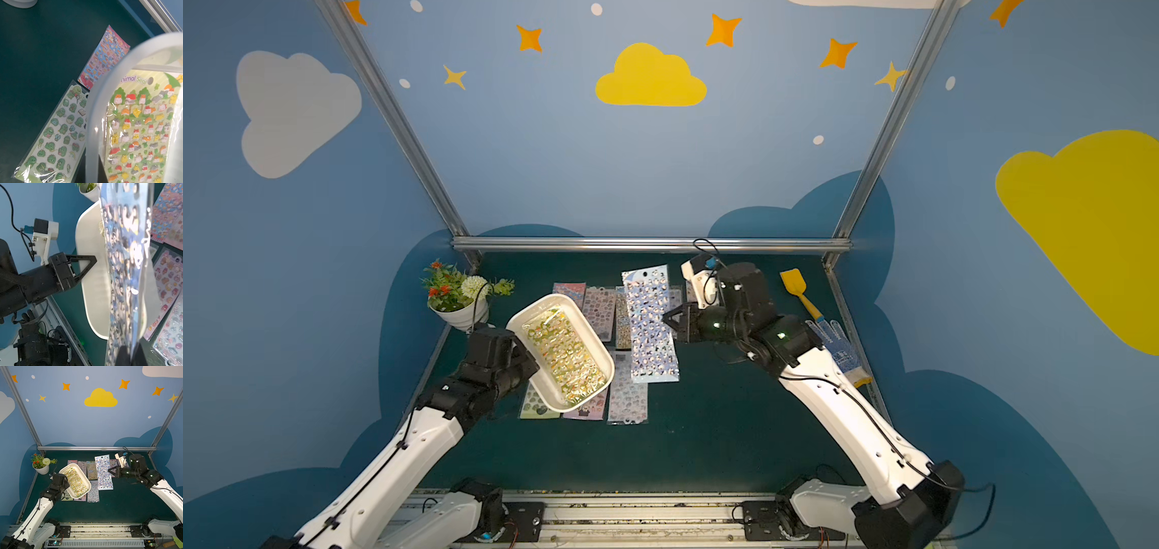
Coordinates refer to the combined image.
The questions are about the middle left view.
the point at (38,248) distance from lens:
35 cm
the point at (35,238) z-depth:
34 cm
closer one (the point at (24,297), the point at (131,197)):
The point at (131,197)
